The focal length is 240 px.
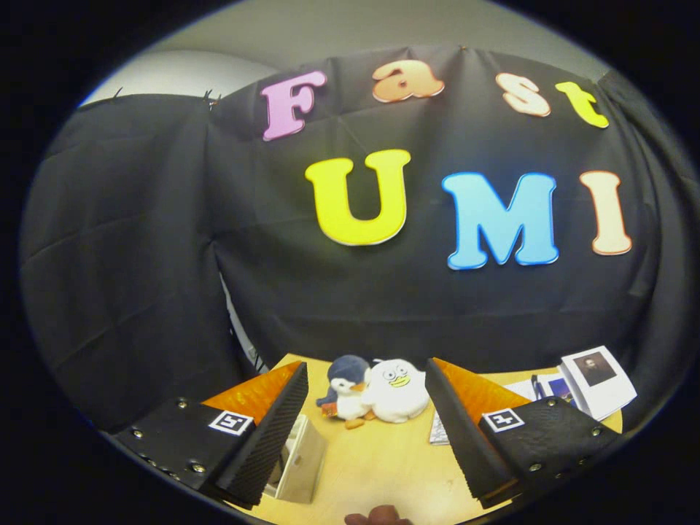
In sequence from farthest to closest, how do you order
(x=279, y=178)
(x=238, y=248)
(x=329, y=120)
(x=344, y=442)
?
(x=238, y=248) → (x=279, y=178) → (x=329, y=120) → (x=344, y=442)

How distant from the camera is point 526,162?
51.4cm

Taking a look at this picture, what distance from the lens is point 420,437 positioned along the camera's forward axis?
0.40m

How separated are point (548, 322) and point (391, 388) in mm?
567

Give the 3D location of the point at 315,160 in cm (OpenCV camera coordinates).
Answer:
(-12.7, -41.3, 76.7)

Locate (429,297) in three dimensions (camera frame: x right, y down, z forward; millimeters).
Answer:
(244, 121, 698)

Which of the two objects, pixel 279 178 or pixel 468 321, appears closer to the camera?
pixel 468 321

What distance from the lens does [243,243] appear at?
929mm

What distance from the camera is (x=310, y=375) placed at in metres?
0.73

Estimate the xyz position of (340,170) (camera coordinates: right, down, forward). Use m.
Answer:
(-0.034, -0.348, 0.743)

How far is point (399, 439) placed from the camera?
405mm

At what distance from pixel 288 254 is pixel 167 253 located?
0.52m

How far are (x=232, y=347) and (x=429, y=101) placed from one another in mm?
1406

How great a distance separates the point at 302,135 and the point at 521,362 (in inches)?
48.28

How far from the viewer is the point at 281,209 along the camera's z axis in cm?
84.4

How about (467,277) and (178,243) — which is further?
(178,243)

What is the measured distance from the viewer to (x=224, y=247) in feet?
3.17

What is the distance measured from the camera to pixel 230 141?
33.28 inches

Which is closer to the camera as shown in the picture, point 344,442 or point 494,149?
point 344,442

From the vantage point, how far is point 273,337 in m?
0.96

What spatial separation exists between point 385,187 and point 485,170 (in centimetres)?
31.7

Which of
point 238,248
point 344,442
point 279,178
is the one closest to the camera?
point 344,442

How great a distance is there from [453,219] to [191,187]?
1044 millimetres
